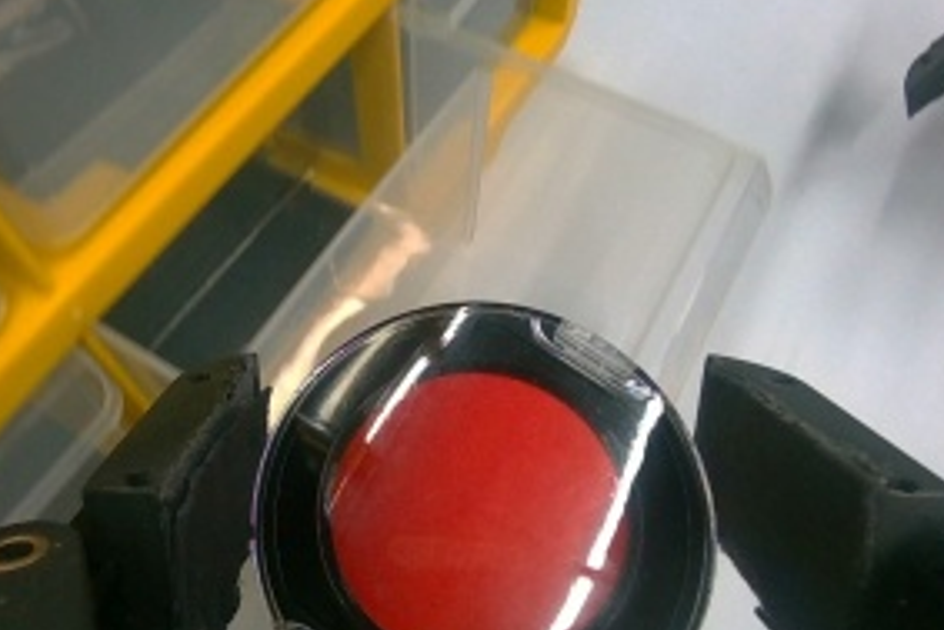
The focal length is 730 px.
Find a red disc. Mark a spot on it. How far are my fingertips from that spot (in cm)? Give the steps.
Where the fingertips would meet: at (479, 408), depth: about 11.4 cm
Red disc: at (478, 501), depth: about 8.2 cm
Ahead = object depth - fingertip depth = 8.2 - 11.4 = -3.2 cm
Right of the fingertips: about -0.3 cm
Down from the fingertips: about 0.9 cm
Total distance = sqrt(ahead^2 + right^2 + down^2) = sqrt((-3.2)^2 + (-0.3)^2 + 0.9^2) = 3.3 cm
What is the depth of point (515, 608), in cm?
7.8
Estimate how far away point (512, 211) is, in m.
0.301
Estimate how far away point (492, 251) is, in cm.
29.1
